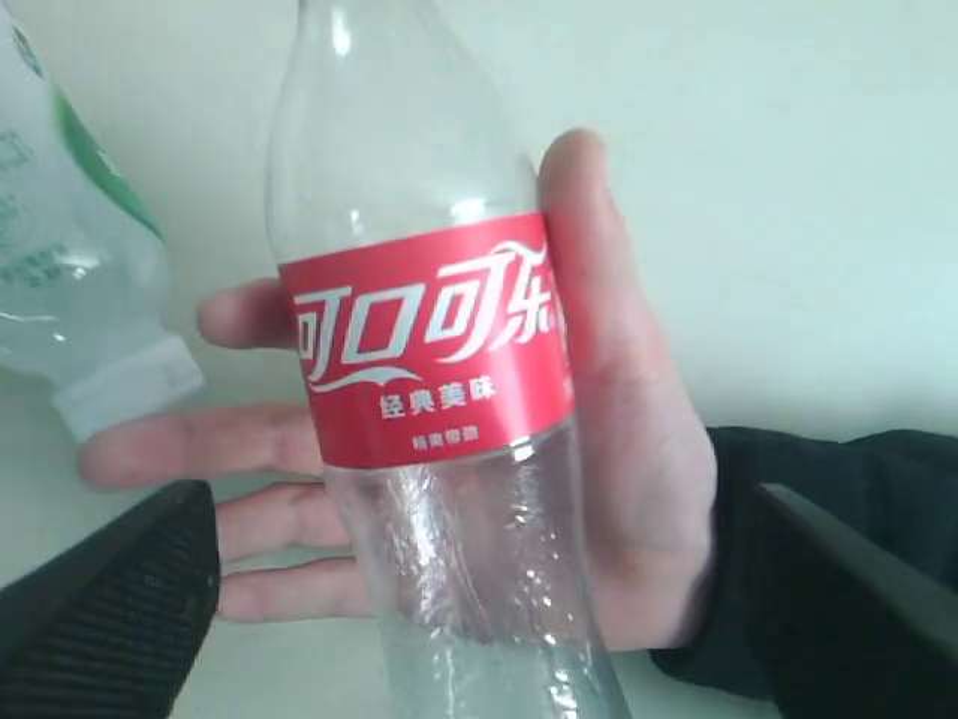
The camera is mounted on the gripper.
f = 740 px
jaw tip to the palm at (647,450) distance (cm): 8.1
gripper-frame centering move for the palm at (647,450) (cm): 4.3 right, then 2.1 down
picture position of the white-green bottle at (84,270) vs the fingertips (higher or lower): higher
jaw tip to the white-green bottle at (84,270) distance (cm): 15.2
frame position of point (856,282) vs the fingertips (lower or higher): higher
